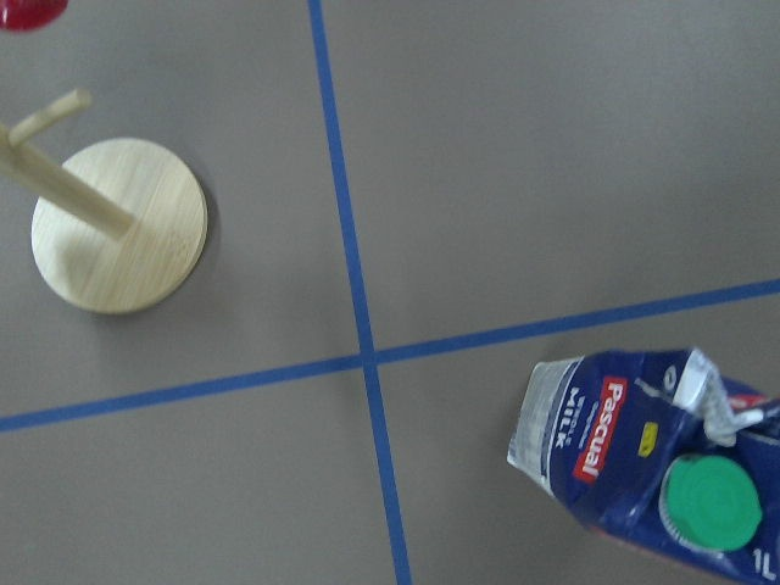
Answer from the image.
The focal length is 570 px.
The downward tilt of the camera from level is 80°.
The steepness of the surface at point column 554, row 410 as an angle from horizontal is 87°.
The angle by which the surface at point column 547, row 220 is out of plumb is 90°.
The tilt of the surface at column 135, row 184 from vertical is 90°.
